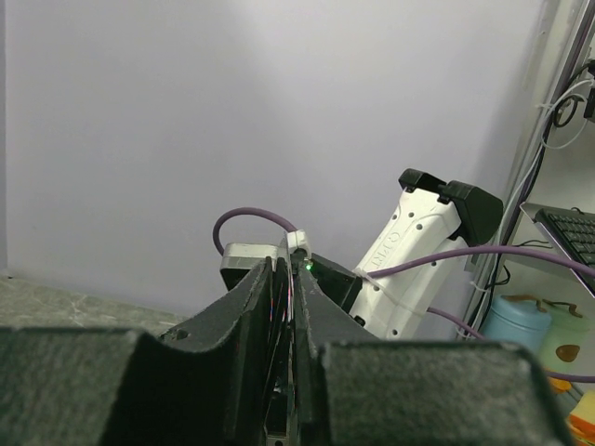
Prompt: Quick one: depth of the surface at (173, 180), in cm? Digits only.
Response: 73.2

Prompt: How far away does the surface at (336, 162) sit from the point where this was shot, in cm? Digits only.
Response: 70.1

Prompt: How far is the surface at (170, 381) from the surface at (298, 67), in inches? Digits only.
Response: 27.1

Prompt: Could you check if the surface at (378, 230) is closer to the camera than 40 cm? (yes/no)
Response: No

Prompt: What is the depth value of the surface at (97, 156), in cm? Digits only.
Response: 73.0

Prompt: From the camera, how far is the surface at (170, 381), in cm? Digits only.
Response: 4.3

